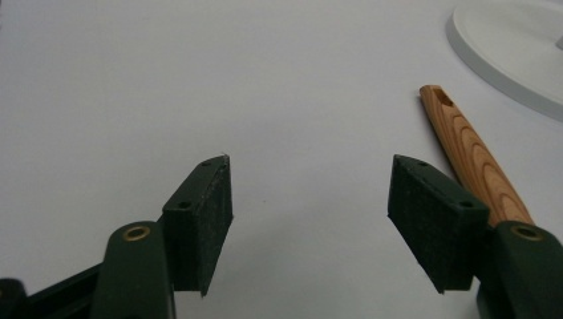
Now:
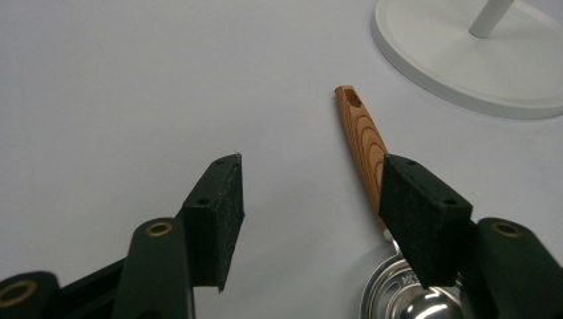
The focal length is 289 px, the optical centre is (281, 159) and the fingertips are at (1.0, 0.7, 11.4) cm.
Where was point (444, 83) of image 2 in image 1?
[537, 92]
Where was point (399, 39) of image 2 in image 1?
[480, 46]
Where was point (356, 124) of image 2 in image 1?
[452, 123]
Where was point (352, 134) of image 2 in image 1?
[448, 134]
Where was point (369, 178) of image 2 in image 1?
[475, 180]
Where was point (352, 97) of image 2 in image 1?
[442, 96]
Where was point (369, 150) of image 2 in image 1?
[472, 151]
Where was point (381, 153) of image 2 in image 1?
[486, 154]
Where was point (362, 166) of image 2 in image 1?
[464, 166]
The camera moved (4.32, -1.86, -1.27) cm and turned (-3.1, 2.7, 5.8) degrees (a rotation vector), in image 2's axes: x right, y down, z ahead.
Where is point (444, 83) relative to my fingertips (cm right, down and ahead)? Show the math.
Same point in image 1: (537, 92)
Lens distortion: small
Without the rotation = (537, 92) rotated by (3.1, -2.7, -5.8) degrees = (509, 54)
Parallax in x = 509 - 444 = 65 px
Pixels from centre = 509 - 281 = 228 px
Depth = (focal length * move right - pixels from centre * move ahead) / parallax = (289 * 4.32 - 228 * (-1.27)) / 65 = (1248.48 - (-289.56)) / 65 = 1538.04 / 65 = 23.7 cm
Right of the camera = (x - centre x) * depth / focal length = (444 - 281) * 23.7 / 289 = 13.4 cm
Down from the camera = (y - centre y) * depth / focal length = (83 - 159) * 23.7 / 289 = -6.2 cm
Offset = (right, down, depth) - fingertips = (13.4, -6.2, 23.7) - (1.0, 0.7, 11.4) = (12.4, -6.9, 12.3) cm
If I closed now, would that point be between the fingertips? no
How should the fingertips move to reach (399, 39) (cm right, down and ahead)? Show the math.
Same point in image 1: (480, 46)
Lens distortion: small
Without the rotation = (480, 46) rotated by (3.1, -2.7, -5.8) degrees = (452, 12)
Parallax in x = 452 - 399 = 53 px
Pixels from centre = 452 - 281 = 171 px
Depth = (focal length * move right - pixels from centre * move ahead) / parallax = (289 * 4.32 - 171 * (-1.27)) / 53 = (1248.48 - (-217.17)) / 53 = 1465.65 / 53 = 27.7 cm
Right of the camera = (x - centre x) * depth / focal length = (399 - 281) * 27.7 / 289 = 11.3 cm
Down from the camera = (y - centre y) * depth / focal length = (39 - 159) * 27.7 / 289 = -11.5 cm
Offset = (right, down, depth) - fingertips = (11.3, -11.5, 27.7) - (1.0, 0.7, 11.4) = (10.3, -12.2, 16.3) cm
If I closed now, would that point be between the fingertips? no
